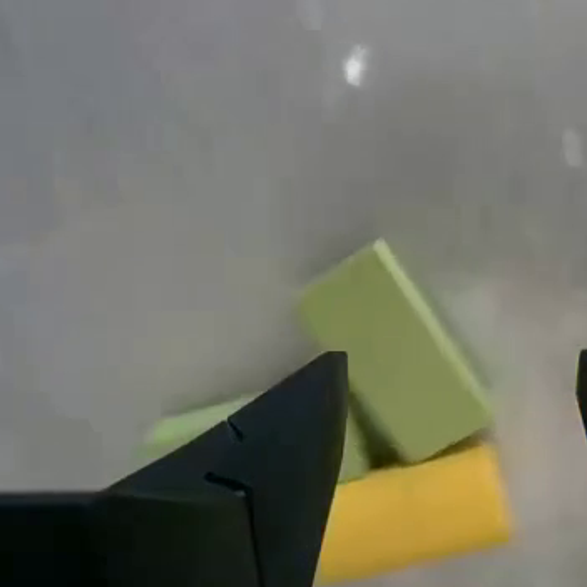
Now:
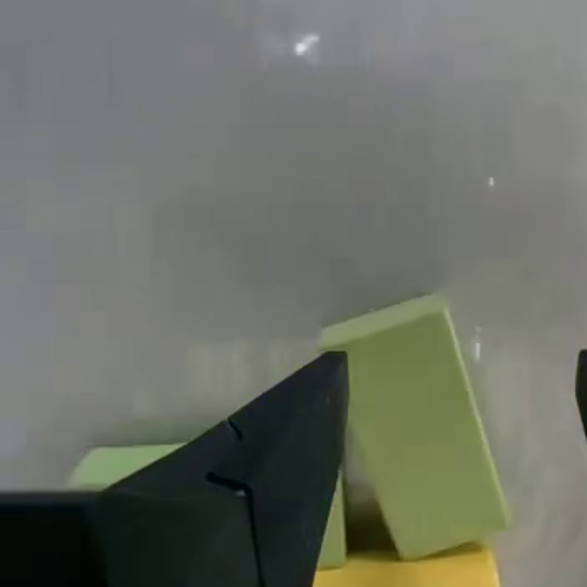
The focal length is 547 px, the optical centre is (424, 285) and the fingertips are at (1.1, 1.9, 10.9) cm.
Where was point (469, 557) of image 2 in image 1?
[466, 454]
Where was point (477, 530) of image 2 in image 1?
[467, 429]
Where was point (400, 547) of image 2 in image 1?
[407, 455]
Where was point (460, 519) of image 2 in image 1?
[450, 420]
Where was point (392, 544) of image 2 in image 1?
[399, 457]
